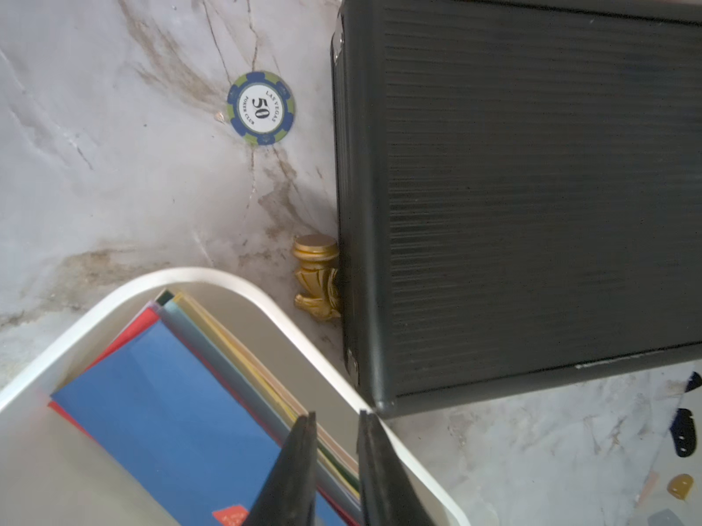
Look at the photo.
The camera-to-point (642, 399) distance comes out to 29.2 centimeters.
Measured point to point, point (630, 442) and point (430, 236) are 31.8 centimeters apart.
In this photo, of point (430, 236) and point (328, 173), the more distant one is point (328, 173).
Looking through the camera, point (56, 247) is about 15.9 centimeters away.
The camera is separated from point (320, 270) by 18.0 centimeters.
